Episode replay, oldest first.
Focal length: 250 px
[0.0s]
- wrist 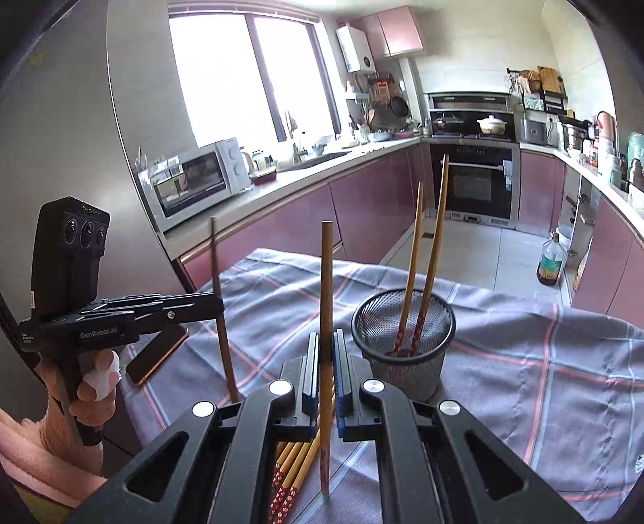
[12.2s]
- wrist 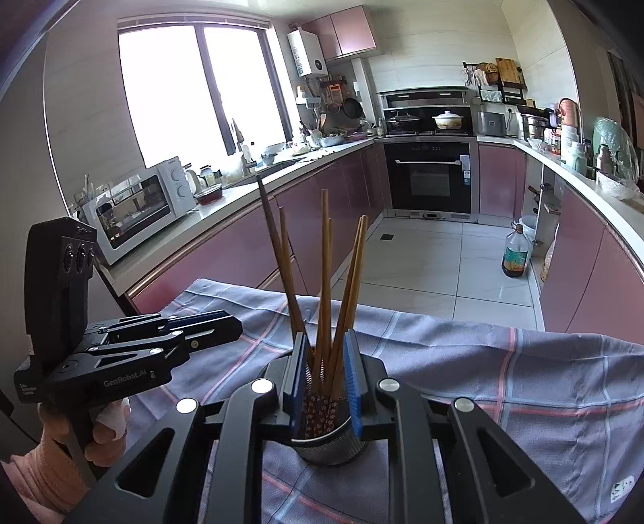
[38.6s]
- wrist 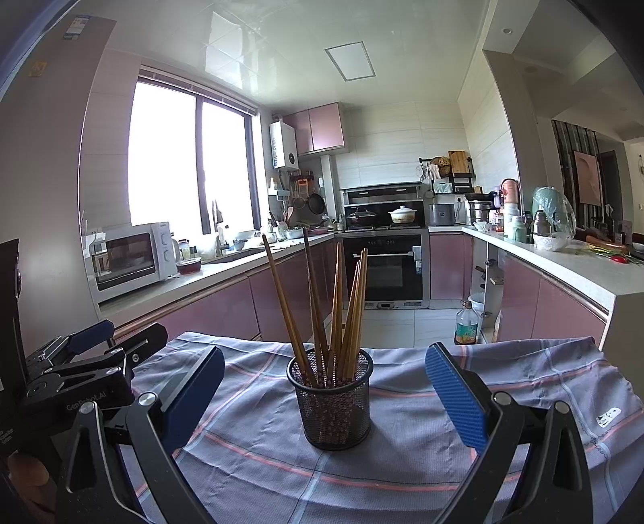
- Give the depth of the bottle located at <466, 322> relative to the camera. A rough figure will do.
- 1512 mm
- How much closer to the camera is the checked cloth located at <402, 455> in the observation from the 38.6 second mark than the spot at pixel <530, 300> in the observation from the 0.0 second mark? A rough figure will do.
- 48 mm
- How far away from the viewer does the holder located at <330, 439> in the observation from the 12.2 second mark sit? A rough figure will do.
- 138 mm
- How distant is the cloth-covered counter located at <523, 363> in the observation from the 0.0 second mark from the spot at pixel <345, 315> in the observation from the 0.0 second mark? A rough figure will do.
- 256 mm
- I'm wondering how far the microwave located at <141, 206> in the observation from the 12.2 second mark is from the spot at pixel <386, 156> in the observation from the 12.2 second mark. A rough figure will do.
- 1984 mm
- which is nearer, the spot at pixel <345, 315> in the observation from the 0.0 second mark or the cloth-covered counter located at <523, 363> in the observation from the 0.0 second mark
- the cloth-covered counter located at <523, 363> in the observation from the 0.0 second mark
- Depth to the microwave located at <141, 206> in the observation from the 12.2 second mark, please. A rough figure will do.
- 712 mm
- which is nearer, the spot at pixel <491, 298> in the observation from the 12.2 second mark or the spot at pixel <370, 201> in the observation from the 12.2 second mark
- the spot at pixel <491, 298> in the observation from the 12.2 second mark
